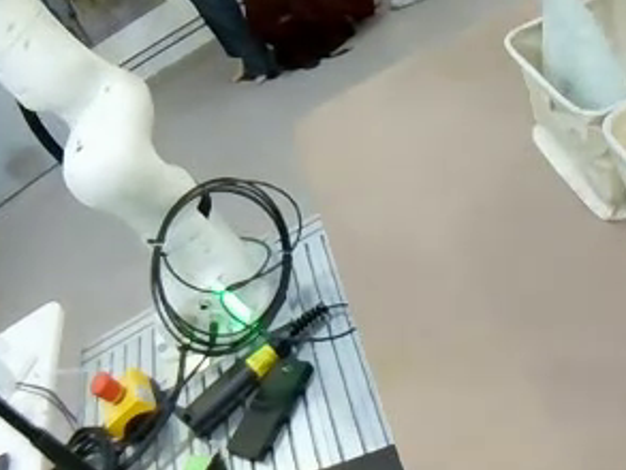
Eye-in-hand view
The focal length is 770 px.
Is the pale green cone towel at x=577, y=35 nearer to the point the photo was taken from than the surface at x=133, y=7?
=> Yes.
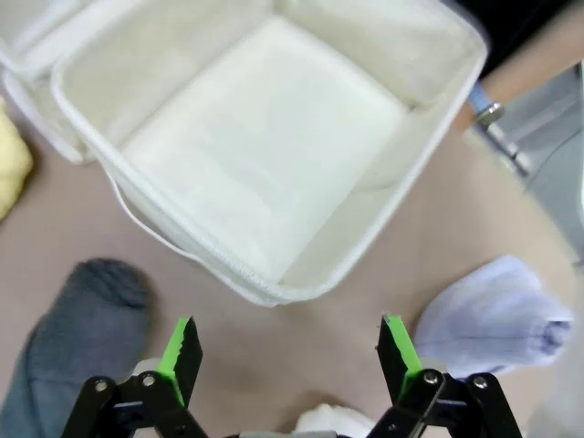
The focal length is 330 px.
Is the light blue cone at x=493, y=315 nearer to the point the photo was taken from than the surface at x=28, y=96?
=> Yes.
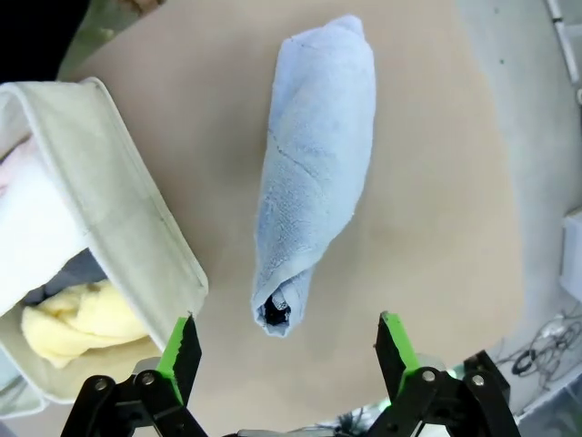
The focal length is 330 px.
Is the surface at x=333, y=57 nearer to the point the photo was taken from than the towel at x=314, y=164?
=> No.
